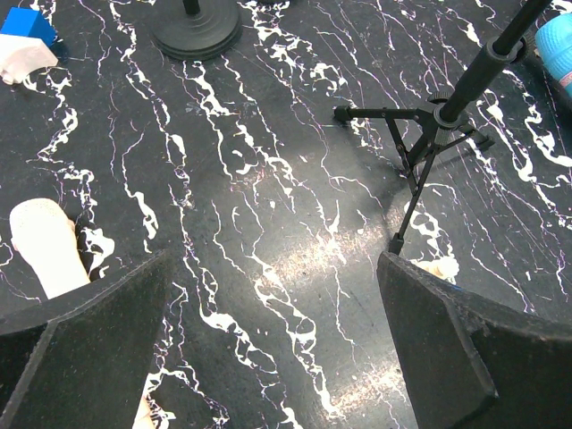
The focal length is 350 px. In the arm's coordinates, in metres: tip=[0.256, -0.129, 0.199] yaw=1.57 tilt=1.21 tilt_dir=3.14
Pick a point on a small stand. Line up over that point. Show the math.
Small stand: at (201, 33)
Spot straight below the gripper: (274, 303)
Error right in the image: about -0.087 m
Error up in the image: about 0.298 m
Image right, in the arm's axes = (cos(yaw), sin(yaw)) = (cos(1.57), sin(1.57)) = (0.001, 1.000)
Image up, in the arm's axes = (-sin(yaw), cos(yaw)) = (-1.000, 0.001)
Move = error right * image right + error up * image up = -0.087 * (0.001, 1.000) + 0.298 * (-1.000, 0.001) = (-0.298, -0.087) m
Goal = tip + move = (0.256, -0.129) + (-0.298, -0.087) = (-0.042, -0.216) m
Length of the move = sqrt((-0.298)^2 + (-0.087)^2) = 0.310 m
Lined up before moving (within 0.02 m)? 0.310 >= 0.02, so no
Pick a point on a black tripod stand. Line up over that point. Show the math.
Black tripod stand: at (441, 116)
Spot straight below the gripper: (274, 303)
Error right in the image: about 0.128 m
Error up in the image: about 0.131 m
Image right, in the arm's axes = (cos(yaw), sin(yaw)) = (cos(1.57), sin(1.57)) = (0.001, 1.000)
Image up, in the arm's axes = (-sin(yaw), cos(yaw)) = (-1.000, 0.001)
Move = error right * image right + error up * image up = 0.128 * (0.001, 1.000) + 0.131 * (-1.000, 0.001) = (-0.131, 0.128) m
Goal = tip + move = (0.256, -0.129) + (-0.131, 0.128) = (0.125, -0.001) m
Length of the move = sqrt((-0.131)^2 + 0.128^2) = 0.183 m
Lined up before moving (within 0.02 m)? 0.183 >= 0.02, so no
